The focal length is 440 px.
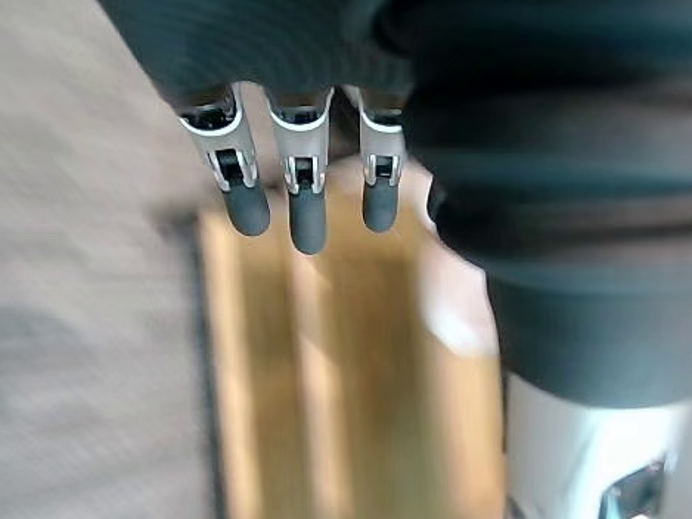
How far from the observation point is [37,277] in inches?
21.43

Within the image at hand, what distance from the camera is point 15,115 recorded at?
0.556m

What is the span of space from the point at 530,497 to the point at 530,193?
0.055m

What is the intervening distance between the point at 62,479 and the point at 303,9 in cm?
64.7

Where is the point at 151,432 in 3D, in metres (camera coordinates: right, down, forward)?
(-0.276, 0.246, 0.609)

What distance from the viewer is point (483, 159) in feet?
0.164

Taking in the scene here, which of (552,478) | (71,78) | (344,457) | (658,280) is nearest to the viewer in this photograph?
(658,280)

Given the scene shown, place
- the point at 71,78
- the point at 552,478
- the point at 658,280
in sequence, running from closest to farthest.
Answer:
the point at 658,280
the point at 552,478
the point at 71,78

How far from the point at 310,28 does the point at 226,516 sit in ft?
2.500

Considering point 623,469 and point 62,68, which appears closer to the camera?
point 623,469

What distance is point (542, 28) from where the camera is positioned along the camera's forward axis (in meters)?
0.042

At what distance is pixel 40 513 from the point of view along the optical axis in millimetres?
498

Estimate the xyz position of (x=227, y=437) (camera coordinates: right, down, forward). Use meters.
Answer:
(-0.165, 0.249, 0.601)

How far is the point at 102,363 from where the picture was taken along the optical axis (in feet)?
1.903

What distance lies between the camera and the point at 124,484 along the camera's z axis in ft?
1.871

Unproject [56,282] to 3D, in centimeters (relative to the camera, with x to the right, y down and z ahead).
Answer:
(-36.2, 3.0, 55.8)

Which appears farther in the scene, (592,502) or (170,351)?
(170,351)

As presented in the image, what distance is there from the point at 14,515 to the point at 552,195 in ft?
2.171

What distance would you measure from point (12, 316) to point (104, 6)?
58.2cm

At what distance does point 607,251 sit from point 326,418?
0.456 m

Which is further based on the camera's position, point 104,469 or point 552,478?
point 104,469

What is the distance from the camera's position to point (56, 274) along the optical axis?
22.04 inches

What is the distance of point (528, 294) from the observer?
0.056m
